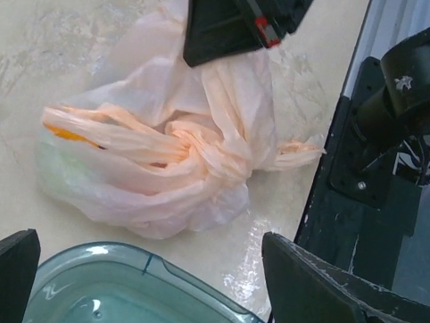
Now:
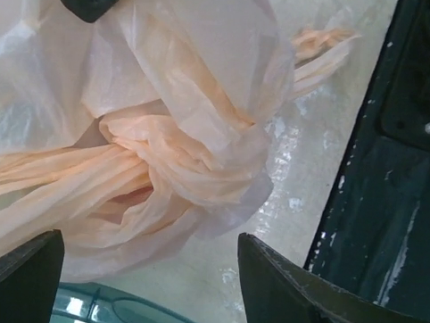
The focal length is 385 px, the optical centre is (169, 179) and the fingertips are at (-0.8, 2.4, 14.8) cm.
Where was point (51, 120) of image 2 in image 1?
[154, 106]
